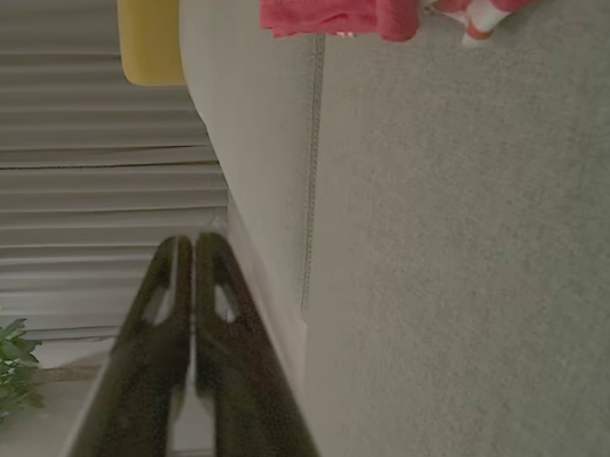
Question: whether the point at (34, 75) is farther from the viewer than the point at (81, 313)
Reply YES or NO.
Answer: NO

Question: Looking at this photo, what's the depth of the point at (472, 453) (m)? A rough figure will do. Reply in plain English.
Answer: Roughly 0.2 m from the viewpoint.

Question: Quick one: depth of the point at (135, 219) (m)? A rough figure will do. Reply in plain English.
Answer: Somewhere near 3.9 m.

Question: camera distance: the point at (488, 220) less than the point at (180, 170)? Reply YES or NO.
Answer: YES

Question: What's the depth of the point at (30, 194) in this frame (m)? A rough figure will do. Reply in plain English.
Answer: Maybe 3.6 m.

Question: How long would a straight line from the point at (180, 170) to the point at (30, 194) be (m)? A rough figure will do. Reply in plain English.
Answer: 1.1 m

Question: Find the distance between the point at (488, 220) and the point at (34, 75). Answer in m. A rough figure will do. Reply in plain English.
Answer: About 3.7 m.

